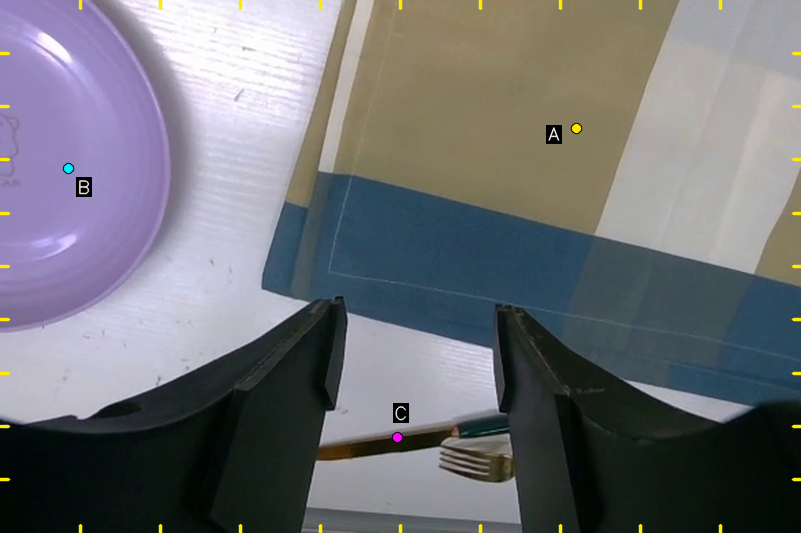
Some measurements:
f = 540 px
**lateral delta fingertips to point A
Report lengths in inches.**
Right by 4 in.

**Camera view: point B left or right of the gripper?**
Left.

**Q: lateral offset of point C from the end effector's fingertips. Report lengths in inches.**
Left by 1 in.

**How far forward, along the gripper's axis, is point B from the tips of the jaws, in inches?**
5 in.

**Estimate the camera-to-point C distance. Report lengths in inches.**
15 in.

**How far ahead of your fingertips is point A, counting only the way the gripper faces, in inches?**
8 in.

